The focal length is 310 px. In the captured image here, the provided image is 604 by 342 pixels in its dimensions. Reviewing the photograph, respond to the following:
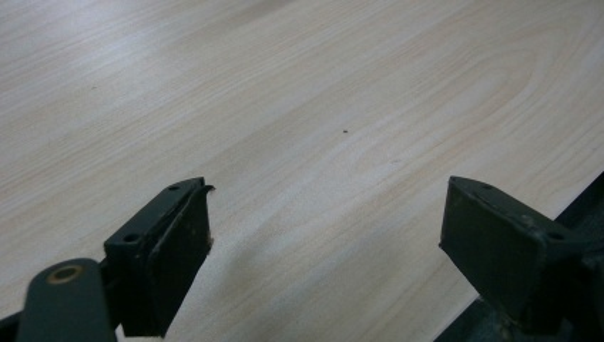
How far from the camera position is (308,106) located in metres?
0.154

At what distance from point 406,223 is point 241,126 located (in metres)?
0.087

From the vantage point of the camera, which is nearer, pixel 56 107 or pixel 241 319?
pixel 241 319

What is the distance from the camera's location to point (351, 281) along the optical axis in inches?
4.60

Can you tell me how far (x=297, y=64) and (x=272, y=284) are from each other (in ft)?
0.369

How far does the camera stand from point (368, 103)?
0.508ft

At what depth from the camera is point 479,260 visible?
0.259 feet

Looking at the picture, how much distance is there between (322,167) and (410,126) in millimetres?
49

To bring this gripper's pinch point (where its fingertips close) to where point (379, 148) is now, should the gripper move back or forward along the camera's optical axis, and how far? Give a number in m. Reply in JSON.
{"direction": "forward", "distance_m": 0.029}

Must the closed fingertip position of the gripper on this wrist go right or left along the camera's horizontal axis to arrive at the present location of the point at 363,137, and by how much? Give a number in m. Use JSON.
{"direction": "right", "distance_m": 0.020}

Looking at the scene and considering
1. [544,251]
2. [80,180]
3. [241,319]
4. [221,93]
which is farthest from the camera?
[221,93]

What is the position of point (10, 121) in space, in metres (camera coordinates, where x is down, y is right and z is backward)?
(-0.024, -0.143, -0.151)

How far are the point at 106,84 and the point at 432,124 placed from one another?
0.551 ft

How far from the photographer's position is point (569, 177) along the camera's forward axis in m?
0.136

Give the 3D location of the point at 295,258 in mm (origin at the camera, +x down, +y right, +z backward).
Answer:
(34, -3, -121)

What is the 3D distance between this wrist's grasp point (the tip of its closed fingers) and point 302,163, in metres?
0.030

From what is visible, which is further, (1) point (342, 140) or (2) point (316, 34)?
(2) point (316, 34)

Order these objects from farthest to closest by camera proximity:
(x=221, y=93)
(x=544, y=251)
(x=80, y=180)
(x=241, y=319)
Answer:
(x=221, y=93), (x=80, y=180), (x=241, y=319), (x=544, y=251)

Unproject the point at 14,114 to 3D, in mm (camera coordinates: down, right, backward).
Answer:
(-28, -143, -153)

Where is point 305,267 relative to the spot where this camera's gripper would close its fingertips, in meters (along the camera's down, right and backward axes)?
(0.030, -0.008, -0.006)

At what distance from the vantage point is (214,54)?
0.171 meters

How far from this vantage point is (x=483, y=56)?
169 mm

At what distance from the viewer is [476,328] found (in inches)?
4.31

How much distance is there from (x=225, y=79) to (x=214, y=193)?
65mm

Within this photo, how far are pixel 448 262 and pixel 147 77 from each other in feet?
0.553

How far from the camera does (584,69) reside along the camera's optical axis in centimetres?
16.4

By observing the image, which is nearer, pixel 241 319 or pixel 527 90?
pixel 241 319
